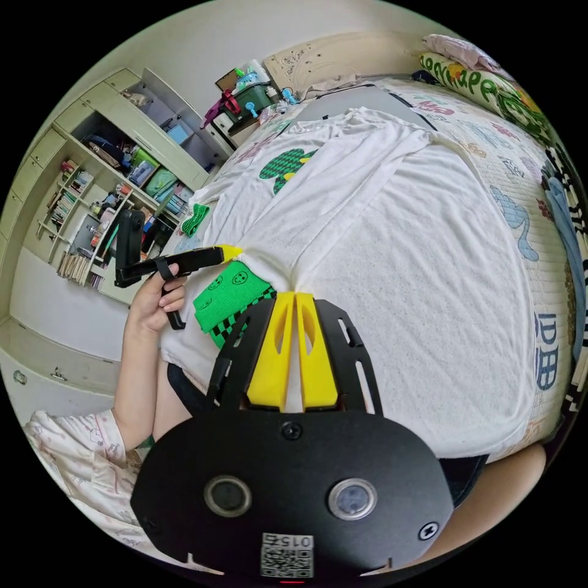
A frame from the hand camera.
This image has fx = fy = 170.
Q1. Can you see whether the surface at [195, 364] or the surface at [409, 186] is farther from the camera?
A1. the surface at [195, 364]

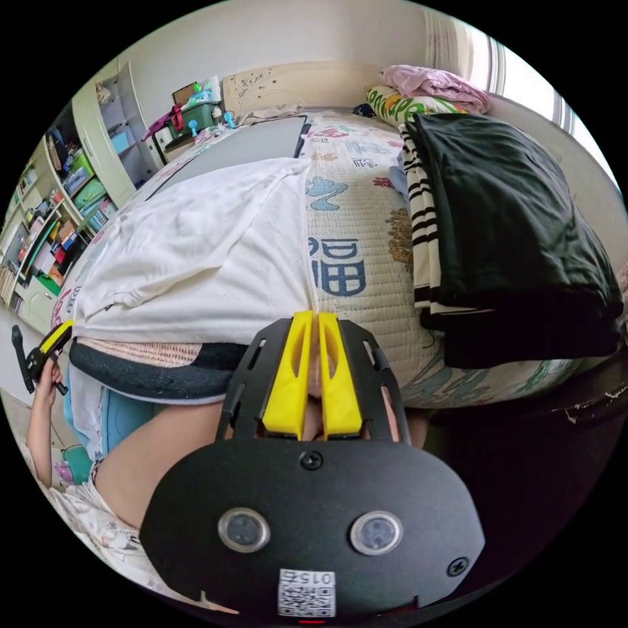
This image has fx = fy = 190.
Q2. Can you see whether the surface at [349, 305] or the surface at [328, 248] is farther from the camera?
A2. the surface at [328, 248]

